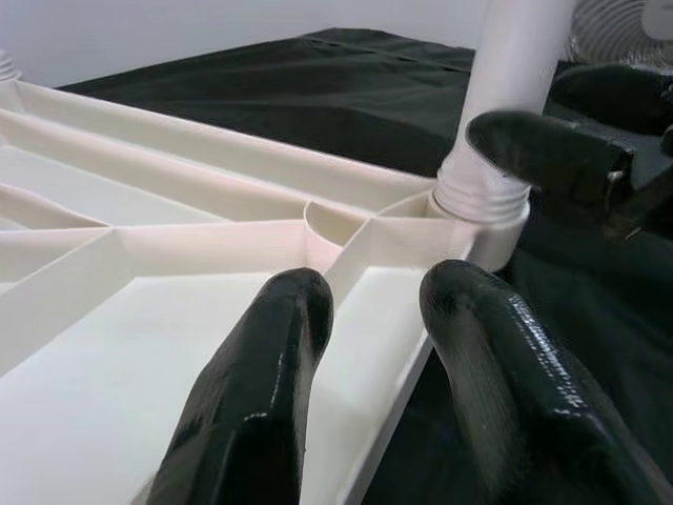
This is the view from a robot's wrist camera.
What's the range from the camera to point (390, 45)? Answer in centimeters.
approximately 81.7 centimeters

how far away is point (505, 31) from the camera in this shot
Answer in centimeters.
approximately 18.0 centimeters

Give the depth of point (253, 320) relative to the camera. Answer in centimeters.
approximately 7.1 centimeters

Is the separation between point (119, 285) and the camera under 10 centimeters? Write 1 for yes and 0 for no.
0

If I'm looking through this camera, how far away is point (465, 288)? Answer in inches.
approximately 3.2 inches

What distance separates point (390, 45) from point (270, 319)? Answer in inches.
approximately 33.8 inches

